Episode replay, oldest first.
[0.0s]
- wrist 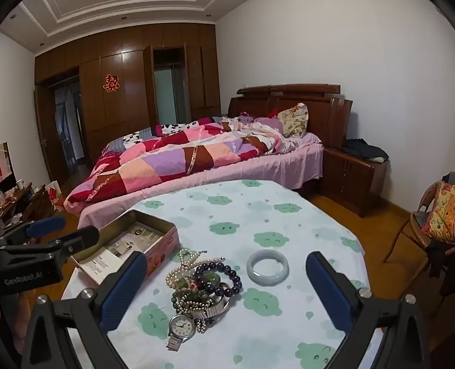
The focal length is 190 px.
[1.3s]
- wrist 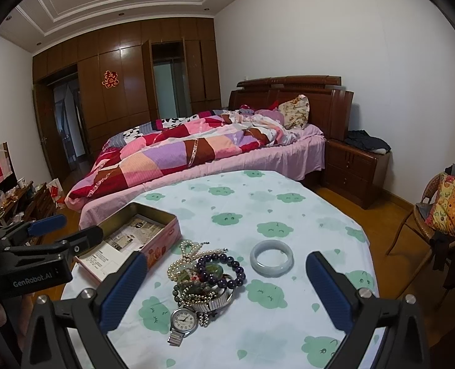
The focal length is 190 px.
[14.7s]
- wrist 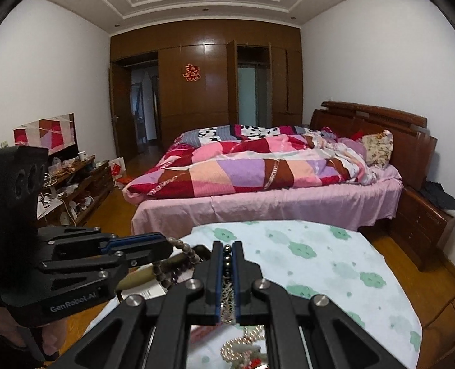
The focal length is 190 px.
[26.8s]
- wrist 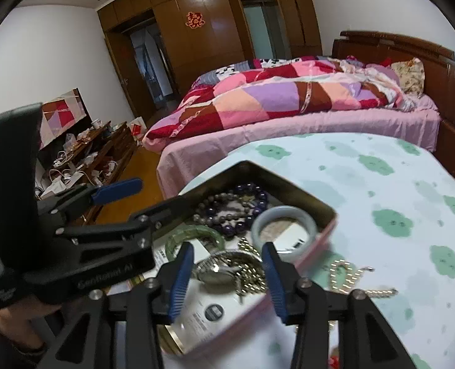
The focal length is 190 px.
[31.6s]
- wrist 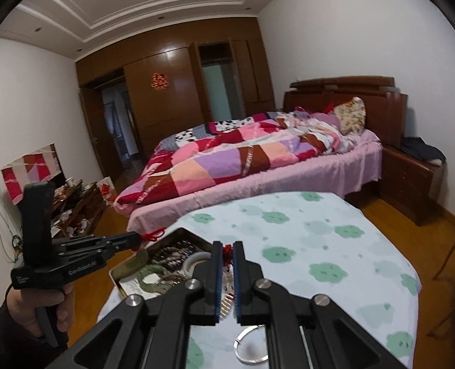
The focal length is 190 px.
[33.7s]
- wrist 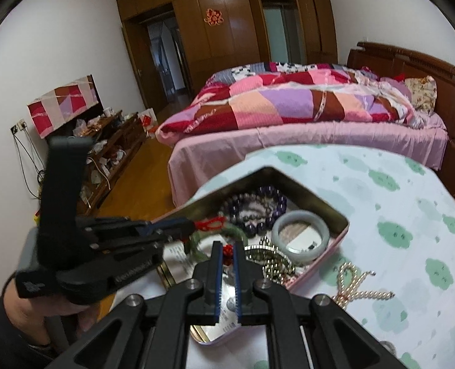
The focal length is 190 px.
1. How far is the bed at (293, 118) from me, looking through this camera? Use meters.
0.8
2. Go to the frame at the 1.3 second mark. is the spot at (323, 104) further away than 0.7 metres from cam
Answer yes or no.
Yes
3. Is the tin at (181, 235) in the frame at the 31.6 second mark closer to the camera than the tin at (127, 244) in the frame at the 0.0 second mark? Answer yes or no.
No
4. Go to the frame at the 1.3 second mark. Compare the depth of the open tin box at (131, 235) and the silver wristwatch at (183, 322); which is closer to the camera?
silver wristwatch
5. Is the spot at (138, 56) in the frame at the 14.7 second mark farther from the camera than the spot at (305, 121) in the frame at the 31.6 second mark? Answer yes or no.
Yes
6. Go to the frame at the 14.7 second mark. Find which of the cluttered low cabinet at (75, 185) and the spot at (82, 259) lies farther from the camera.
cluttered low cabinet at (75, 185)
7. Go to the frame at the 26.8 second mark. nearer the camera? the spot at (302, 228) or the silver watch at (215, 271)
silver watch at (215, 271)
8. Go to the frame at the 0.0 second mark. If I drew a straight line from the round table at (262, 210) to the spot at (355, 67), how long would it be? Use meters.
1.8
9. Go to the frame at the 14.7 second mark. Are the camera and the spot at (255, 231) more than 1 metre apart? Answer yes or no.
No
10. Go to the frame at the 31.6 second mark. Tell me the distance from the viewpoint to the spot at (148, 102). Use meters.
2.9
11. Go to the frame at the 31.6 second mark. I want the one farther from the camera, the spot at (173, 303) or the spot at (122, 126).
spot at (122, 126)
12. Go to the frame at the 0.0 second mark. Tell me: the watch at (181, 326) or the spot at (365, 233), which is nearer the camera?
watch at (181, 326)
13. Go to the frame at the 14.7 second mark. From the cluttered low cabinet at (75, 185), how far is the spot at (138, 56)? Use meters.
2.7
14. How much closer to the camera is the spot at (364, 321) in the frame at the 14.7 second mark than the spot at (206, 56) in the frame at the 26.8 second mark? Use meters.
2.4
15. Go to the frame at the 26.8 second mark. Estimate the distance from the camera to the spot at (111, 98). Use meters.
2.3
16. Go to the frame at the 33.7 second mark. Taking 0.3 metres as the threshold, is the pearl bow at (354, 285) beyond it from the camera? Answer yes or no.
No
